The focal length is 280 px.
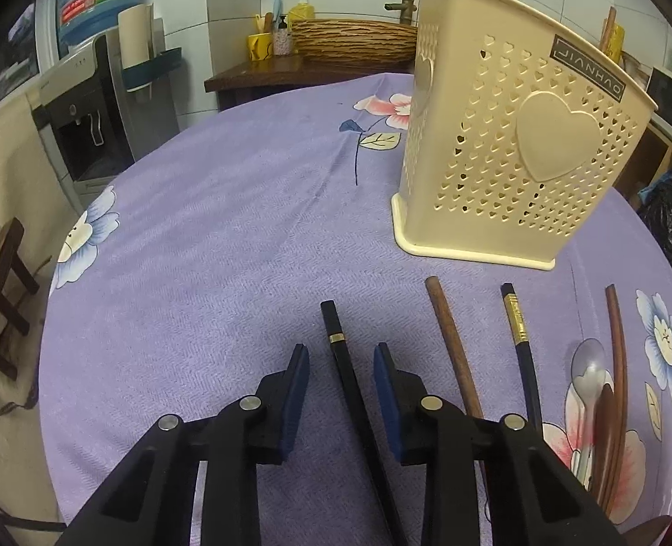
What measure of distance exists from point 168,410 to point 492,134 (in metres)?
0.199

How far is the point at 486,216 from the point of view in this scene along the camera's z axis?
0.464ft

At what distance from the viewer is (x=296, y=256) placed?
0.538ft

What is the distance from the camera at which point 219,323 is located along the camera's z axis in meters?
0.135

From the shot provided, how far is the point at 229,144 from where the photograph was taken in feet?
0.833

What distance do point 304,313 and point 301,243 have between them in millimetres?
48

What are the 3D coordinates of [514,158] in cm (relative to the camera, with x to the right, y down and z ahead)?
(8.7, -5.7, 10.7)

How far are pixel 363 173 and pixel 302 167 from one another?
0.051 m

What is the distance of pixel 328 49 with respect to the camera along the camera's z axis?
529 mm

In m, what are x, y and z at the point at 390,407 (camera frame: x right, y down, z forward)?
(0.017, 0.041, 0.076)

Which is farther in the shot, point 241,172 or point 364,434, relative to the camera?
point 241,172

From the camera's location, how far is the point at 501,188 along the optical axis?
0.408 feet

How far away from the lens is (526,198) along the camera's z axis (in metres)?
0.124

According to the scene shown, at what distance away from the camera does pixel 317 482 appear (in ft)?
0.300

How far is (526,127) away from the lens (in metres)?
0.091

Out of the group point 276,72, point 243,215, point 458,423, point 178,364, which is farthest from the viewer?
point 276,72

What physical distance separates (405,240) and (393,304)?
0.151ft

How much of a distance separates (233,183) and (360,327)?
0.157m

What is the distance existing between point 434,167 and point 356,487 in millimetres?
150

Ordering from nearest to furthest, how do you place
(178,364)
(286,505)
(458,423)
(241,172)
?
(458,423) → (286,505) → (178,364) → (241,172)

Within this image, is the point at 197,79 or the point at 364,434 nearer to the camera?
the point at 364,434

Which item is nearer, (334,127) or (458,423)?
(458,423)

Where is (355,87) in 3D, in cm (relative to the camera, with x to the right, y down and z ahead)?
(2.9, -30.2, 37.8)
